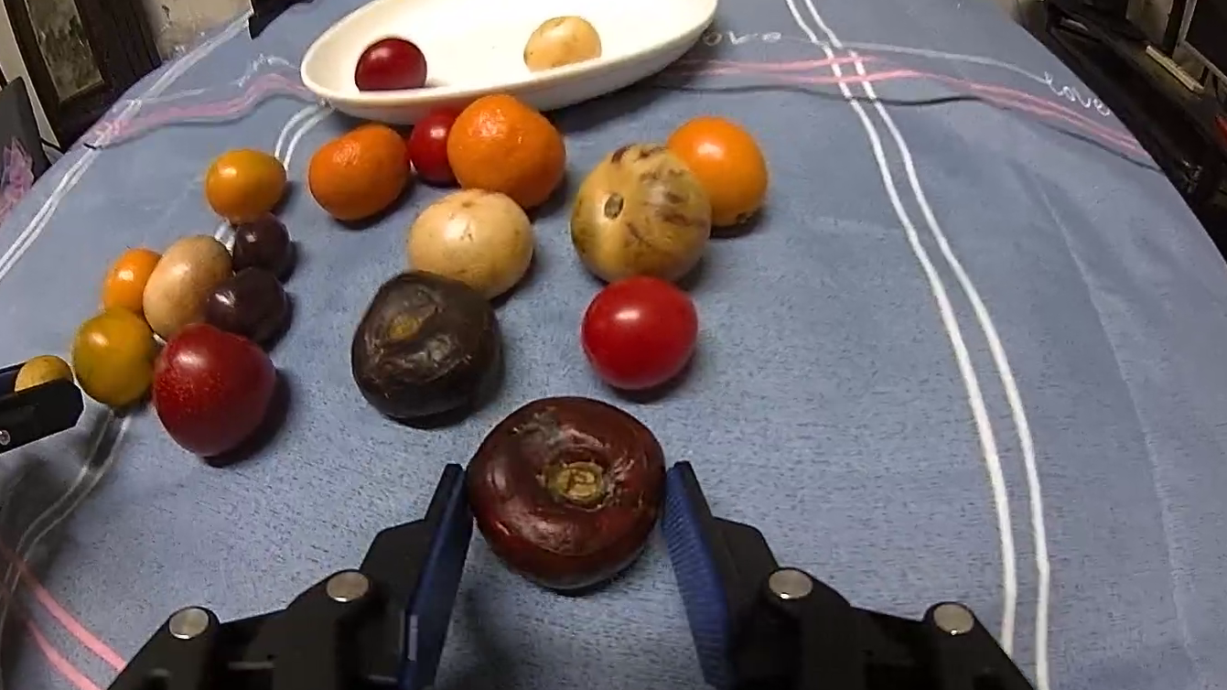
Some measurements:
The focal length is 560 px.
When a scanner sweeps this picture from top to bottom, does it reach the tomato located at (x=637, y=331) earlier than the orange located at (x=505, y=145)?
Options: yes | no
no
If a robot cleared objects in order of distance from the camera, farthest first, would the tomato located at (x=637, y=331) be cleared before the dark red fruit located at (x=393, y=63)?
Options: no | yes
no
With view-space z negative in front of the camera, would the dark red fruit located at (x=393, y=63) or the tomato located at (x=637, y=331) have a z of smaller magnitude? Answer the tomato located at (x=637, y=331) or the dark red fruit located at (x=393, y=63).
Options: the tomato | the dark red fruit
the tomato
